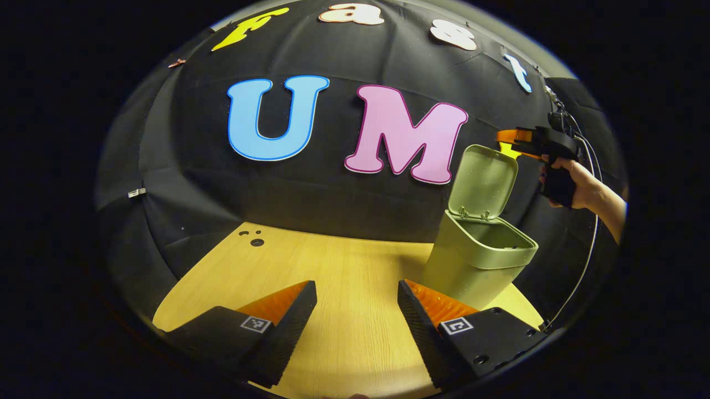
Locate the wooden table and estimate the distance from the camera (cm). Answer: (310, 272), 47cm
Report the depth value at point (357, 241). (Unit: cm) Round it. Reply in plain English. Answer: About 67cm from the camera.
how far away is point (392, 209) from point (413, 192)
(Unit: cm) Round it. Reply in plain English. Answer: About 10cm.
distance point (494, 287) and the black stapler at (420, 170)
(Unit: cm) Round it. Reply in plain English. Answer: I can't find the black stapler in this picture.
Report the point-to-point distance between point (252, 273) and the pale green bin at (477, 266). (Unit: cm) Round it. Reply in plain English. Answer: 55cm
